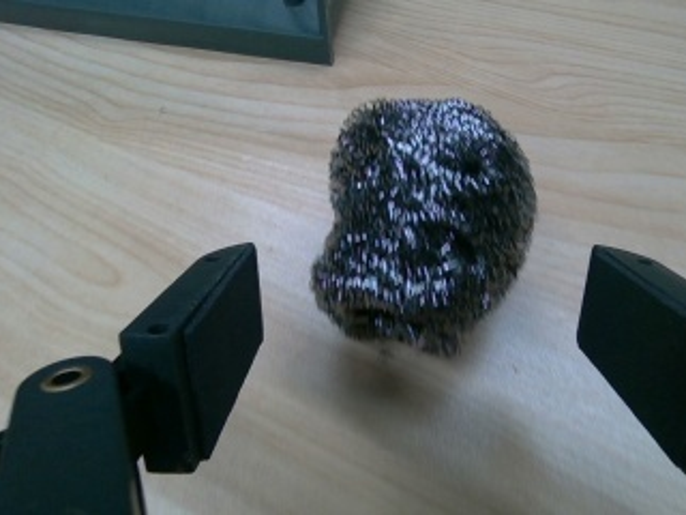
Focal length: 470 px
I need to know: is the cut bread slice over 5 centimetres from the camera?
I can't tell, because I don't see any cut bread slice.
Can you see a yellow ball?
No
